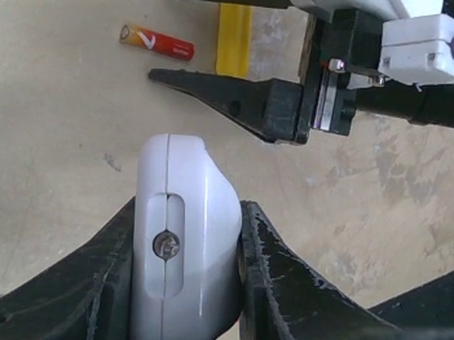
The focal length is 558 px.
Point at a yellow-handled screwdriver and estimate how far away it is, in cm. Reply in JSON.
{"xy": [233, 35], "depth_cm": 33.1}
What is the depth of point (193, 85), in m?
0.274
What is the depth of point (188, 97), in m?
0.328
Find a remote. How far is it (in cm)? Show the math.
Pixel: (185, 255)
Edges: (133, 259), (236, 262)
Size in pixels = √((236 − 133)² + (262 − 259)²) = 103 px
Actual size ≈ 1.9 cm
Distance = focal length × actual size ÷ size in pixels = 558 × 1.9 ÷ 103 = 10.3 cm
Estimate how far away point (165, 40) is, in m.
0.307
